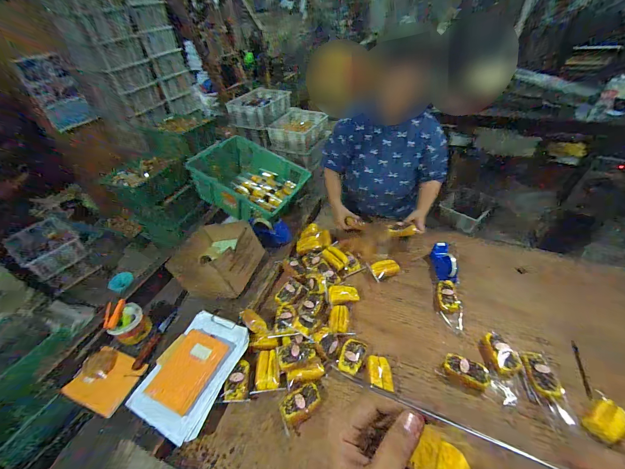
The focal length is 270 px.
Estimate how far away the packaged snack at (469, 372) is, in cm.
82.1
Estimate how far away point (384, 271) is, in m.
1.125
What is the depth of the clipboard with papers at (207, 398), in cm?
83.6
